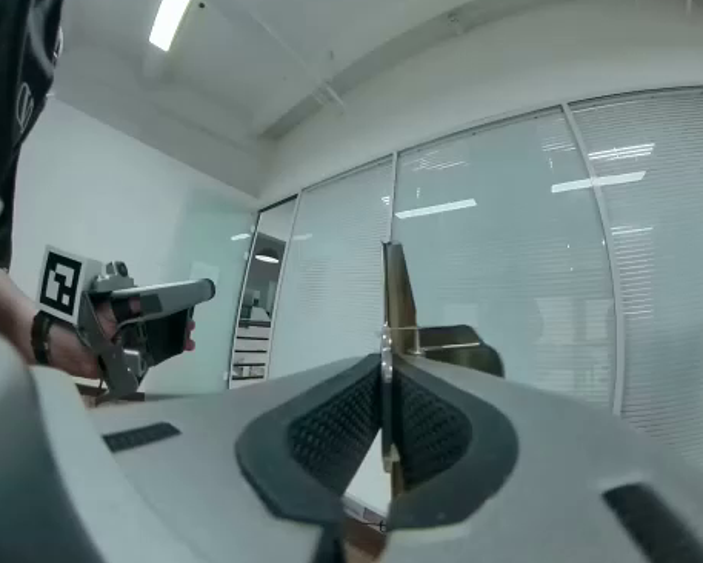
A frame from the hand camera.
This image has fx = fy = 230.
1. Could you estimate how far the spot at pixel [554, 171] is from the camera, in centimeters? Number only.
83.6
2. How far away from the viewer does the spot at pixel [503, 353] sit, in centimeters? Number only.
89.0
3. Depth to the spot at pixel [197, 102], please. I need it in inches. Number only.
89.4
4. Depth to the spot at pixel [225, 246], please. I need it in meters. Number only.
2.585
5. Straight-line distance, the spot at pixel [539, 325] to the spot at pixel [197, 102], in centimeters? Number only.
408.7
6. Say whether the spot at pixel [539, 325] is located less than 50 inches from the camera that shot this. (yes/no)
Yes
